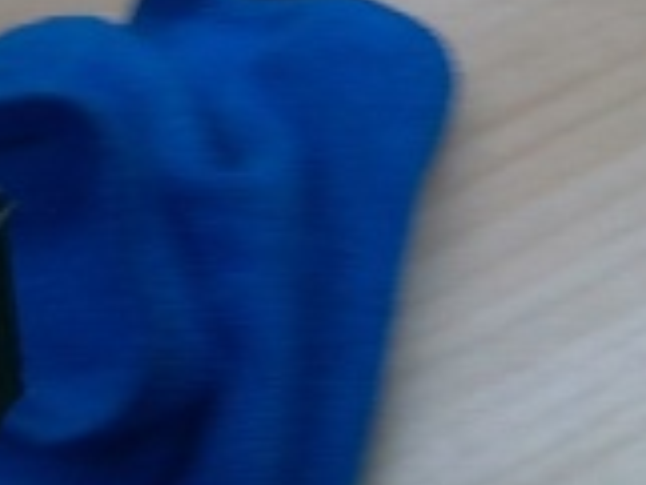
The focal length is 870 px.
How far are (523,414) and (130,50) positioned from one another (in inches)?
4.83

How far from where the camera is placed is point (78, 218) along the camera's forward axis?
0.194 metres

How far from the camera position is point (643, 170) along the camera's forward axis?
0.645ft

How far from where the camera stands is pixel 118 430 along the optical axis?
16.8 centimetres

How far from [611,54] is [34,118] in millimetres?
140

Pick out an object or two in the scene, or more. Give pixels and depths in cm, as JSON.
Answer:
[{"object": "blue cloth", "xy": [110, 298], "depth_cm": 18.4}]

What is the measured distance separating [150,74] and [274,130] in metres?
0.033

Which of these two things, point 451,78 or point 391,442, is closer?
point 391,442

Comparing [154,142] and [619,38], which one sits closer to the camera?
[154,142]

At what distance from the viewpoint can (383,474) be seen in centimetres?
16.8

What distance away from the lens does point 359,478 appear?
16.7cm

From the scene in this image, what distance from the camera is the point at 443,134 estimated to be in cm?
20.4

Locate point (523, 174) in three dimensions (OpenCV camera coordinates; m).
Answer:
(0.045, -0.016, 0.199)

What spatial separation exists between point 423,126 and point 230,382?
0.239ft

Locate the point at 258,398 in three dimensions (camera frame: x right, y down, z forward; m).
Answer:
(-0.012, 0.029, 0.168)

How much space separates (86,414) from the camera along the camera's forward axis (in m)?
0.170

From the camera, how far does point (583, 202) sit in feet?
0.635

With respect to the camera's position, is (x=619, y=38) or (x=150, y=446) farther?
(x=619, y=38)
